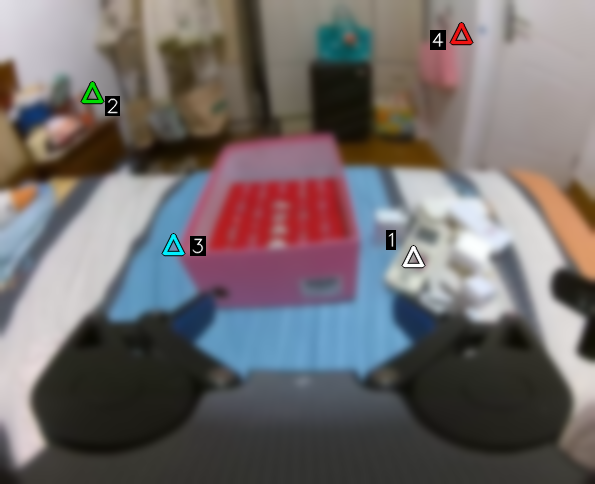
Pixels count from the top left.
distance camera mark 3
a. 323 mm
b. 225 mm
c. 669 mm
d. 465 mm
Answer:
d
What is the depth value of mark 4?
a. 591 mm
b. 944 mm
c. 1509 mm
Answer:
b
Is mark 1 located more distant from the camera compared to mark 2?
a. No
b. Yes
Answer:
a
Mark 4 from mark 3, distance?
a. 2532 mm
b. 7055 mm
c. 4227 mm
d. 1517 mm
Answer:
d
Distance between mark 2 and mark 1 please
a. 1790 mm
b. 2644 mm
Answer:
a
